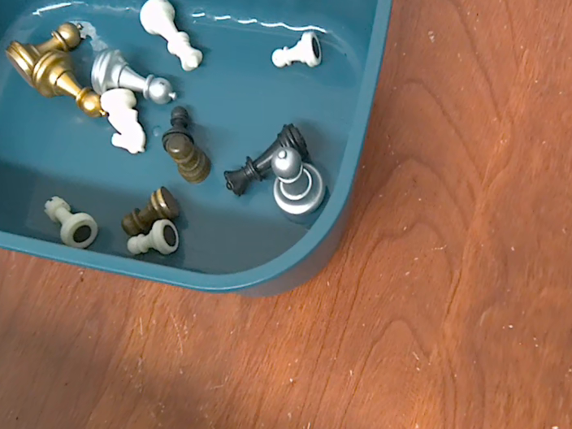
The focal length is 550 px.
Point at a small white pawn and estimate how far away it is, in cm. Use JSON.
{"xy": [121, 112], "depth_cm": 28.6}
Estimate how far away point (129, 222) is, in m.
0.272
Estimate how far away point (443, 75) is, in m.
0.273
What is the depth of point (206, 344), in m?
0.260
